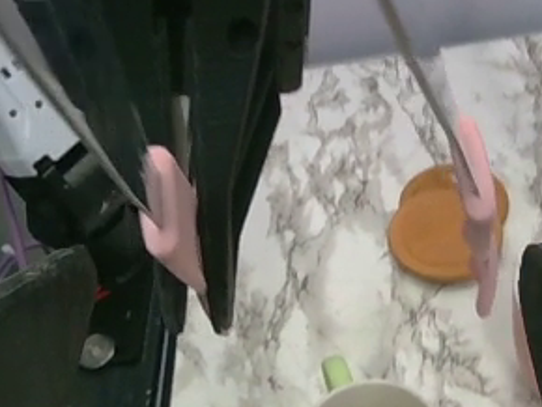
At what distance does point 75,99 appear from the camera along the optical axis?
0.616 ft

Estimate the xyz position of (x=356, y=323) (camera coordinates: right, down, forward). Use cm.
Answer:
(6.5, 9.0, 55.5)

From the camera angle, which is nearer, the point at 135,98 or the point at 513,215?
the point at 135,98

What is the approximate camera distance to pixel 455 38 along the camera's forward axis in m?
0.800

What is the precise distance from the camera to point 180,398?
545 millimetres

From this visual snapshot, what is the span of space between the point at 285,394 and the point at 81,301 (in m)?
0.401

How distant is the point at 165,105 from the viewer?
183mm

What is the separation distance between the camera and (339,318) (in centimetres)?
56.2

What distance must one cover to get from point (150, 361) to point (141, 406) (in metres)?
0.035

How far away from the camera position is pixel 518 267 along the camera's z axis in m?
0.556

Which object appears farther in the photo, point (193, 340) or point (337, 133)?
point (337, 133)

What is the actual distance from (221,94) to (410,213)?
43.7 cm

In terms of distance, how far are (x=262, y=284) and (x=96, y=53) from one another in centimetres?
43.6

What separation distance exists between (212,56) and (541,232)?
0.462 m

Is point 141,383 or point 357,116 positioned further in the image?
point 357,116

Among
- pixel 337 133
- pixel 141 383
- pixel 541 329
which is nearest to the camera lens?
pixel 541 329

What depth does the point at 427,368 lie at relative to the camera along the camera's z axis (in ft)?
1.699

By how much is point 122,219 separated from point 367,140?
9.53 inches

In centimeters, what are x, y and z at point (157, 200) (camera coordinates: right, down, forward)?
(-2.7, -0.1, 18.0)

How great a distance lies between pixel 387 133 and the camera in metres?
0.687

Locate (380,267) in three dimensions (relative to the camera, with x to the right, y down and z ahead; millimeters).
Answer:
(88, 51, 585)

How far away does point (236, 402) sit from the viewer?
0.533 m

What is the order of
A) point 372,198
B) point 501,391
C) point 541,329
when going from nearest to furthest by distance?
point 541,329 → point 501,391 → point 372,198
